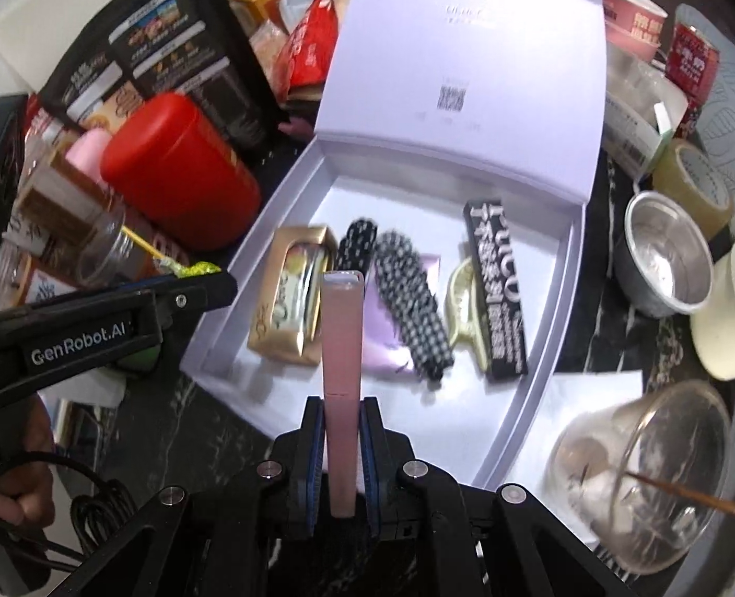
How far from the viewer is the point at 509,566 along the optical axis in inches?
1.80

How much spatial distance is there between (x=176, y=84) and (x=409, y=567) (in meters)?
0.461

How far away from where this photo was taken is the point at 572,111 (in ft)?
0.531

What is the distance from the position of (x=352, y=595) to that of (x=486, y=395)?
18.4 cm

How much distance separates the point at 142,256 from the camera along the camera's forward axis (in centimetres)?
22.7

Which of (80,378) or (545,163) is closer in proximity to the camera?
(545,163)

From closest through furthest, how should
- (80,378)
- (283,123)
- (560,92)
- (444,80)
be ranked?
1. (560,92)
2. (444,80)
3. (80,378)
4. (283,123)

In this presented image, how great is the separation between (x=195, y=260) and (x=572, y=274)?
337 millimetres

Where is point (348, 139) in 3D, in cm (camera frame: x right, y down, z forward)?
(-1.4, -13.0, 24.1)

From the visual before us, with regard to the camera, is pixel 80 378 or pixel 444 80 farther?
pixel 80 378

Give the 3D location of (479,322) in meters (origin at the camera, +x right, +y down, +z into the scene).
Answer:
(0.073, 0.015, 0.202)

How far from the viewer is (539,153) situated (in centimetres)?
18.1

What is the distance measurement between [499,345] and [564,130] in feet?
0.512

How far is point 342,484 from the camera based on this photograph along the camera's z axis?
0.364 feet

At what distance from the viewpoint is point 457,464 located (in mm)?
190

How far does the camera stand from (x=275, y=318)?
8.48 inches

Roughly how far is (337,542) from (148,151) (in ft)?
1.070

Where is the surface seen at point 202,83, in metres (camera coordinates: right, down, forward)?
(-0.153, -0.213, 0.231)

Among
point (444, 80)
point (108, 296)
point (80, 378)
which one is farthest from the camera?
point (80, 378)

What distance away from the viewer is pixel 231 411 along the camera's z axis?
244 mm

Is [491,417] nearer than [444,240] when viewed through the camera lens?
Yes

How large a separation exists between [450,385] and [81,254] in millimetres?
319

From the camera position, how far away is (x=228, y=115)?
0.885 feet
